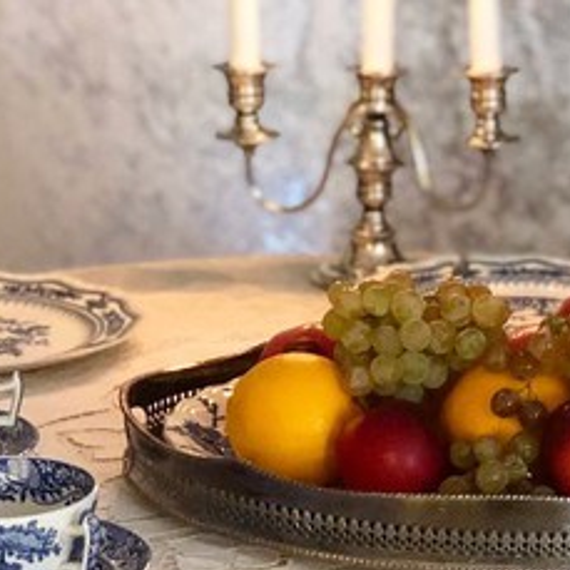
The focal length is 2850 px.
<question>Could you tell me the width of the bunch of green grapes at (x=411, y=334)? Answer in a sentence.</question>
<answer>The span of the bunch of green grapes at (x=411, y=334) from edge to edge is 0.09 m.</answer>
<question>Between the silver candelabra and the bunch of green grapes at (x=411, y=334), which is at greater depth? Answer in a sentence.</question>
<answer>Checking the silver candelabra against the bunch of green grapes at (x=411, y=334), the farther from the camera turns out to be the silver candelabra.</answer>
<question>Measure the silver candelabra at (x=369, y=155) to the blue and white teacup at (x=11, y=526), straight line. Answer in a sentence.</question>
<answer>Between the silver candelabra at (x=369, y=155) and the blue and white teacup at (x=11, y=526), the distance is 0.83 m.</answer>
